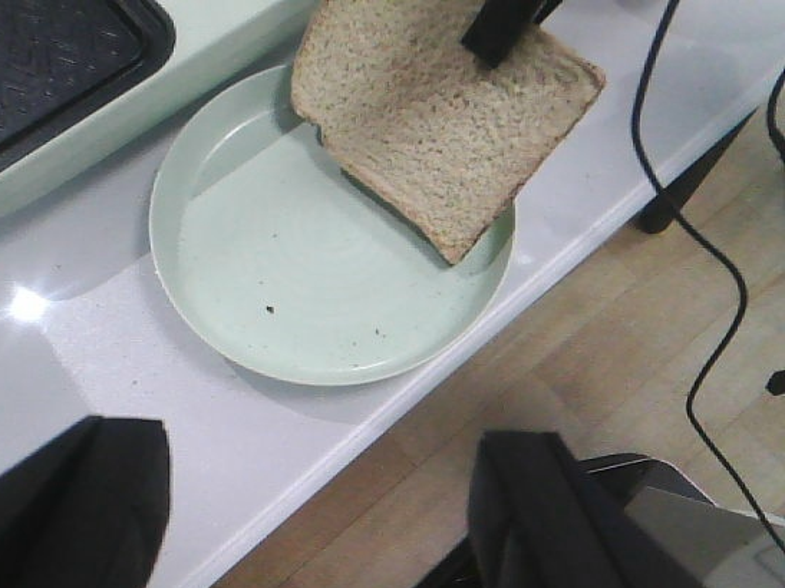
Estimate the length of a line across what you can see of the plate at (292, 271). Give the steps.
Real size ≈ 17.6 cm
Edge pixels: (169, 154), (456, 339)
Size in the image = √((456 − 169)² + (339 − 154)²) = 341 px
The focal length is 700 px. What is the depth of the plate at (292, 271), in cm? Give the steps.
Distance from the camera = focal length × real size / size in the image = 700 × 17.6 / 341 = 36.1 cm
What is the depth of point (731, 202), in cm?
123.1
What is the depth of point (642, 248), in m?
1.206
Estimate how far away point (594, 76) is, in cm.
30.2
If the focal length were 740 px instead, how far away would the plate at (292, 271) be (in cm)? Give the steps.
Distance from the camera = focal length × real size / size in the image = 740 × 17.6 / 341 = 38.2 cm
